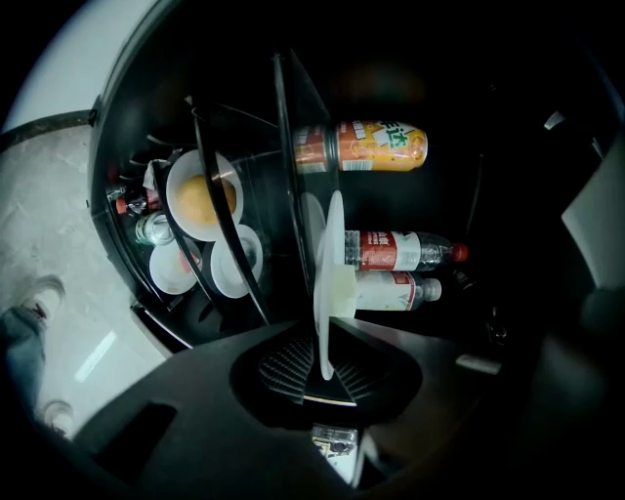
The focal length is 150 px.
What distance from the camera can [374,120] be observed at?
0.468ft

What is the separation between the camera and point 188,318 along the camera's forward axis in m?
0.274

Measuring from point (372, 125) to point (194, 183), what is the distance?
0.244m

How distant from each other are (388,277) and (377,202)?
0.142 meters

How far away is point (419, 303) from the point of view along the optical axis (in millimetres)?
216

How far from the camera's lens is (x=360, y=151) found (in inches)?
6.16

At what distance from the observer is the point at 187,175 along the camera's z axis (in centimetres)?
15.7

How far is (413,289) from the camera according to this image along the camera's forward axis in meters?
0.212

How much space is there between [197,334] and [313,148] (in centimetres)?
41.5

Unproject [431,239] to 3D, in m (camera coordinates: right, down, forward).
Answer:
(0.188, -0.016, 0.203)

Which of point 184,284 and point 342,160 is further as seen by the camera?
point 184,284

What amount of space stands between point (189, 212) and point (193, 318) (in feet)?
0.881

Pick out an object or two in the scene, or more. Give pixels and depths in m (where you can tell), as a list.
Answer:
- orange drink bottle [375, 145]: 0.148 m
- white plate [334, 264]

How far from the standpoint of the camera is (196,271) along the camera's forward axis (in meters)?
0.218

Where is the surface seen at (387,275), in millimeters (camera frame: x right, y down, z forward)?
(118, 44, 227)

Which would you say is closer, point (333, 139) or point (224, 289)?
point (333, 139)

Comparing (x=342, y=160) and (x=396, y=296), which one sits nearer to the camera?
(x=342, y=160)

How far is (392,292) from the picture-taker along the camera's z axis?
21.7 cm
